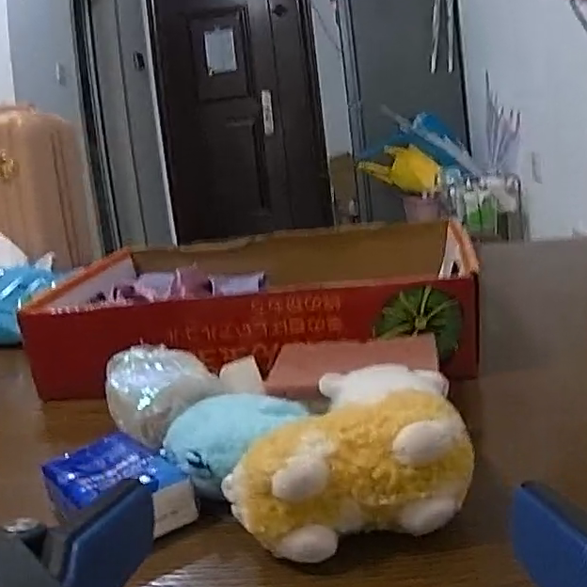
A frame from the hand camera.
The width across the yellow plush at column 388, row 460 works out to 10 centimetres.
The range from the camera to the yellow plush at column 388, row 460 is 27 centimetres.
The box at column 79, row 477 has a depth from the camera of 32 centimetres.
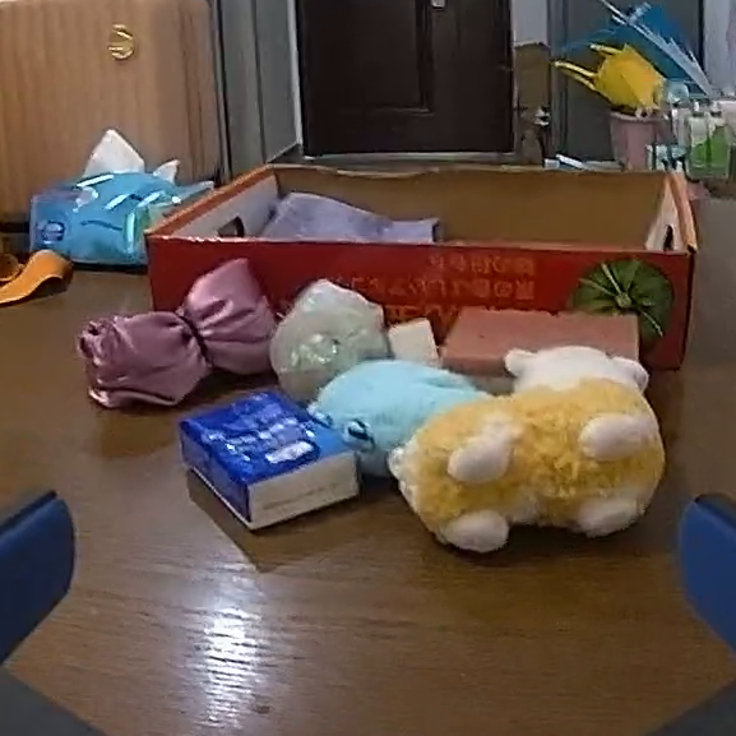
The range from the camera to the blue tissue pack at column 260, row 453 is 39 centimetres.
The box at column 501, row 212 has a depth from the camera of 74 centimetres.
